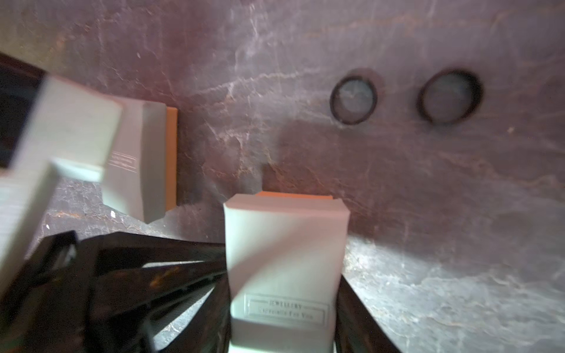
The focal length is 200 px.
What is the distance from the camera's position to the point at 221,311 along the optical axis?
0.079 metres

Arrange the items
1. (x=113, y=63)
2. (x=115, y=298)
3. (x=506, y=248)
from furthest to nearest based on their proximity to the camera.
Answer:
(x=113, y=63) > (x=506, y=248) > (x=115, y=298)

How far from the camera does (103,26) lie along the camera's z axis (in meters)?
0.166

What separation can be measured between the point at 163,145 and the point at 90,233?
0.573 feet

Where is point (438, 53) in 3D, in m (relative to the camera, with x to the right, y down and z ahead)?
(0.076, -0.052, 0.093)

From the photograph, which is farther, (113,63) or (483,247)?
(113,63)

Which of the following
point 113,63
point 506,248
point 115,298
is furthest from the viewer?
point 113,63

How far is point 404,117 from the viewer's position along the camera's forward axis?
10.2 cm

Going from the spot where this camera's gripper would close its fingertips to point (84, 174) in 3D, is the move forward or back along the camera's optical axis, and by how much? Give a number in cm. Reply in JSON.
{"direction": "back", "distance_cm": 2.5}

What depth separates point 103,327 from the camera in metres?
0.068

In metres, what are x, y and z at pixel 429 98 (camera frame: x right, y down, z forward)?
(0.074, -0.034, 0.097)

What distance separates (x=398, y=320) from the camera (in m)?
0.119

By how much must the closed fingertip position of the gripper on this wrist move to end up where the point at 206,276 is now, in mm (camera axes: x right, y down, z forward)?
(-38, -1, 7)

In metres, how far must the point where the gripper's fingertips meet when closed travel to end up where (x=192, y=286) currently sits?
0.043

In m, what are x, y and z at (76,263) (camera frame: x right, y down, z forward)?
(-0.092, 0.039, 0.091)

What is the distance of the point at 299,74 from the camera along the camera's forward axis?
11.7 centimetres

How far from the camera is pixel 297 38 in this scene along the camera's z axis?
11.4 centimetres

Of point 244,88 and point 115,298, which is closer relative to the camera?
point 115,298

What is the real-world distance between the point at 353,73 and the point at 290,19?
1.85 inches

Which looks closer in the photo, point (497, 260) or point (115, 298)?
point (115, 298)

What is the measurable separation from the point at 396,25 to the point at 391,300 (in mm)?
141

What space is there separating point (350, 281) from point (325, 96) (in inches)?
4.23

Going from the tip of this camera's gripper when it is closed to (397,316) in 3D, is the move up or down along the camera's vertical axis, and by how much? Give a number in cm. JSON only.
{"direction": "down", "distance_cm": 3.0}

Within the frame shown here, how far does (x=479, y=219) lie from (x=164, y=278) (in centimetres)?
15.4

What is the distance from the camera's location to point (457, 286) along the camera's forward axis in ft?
0.346

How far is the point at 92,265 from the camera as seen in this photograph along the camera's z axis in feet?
0.291

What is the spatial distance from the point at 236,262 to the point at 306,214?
35 mm
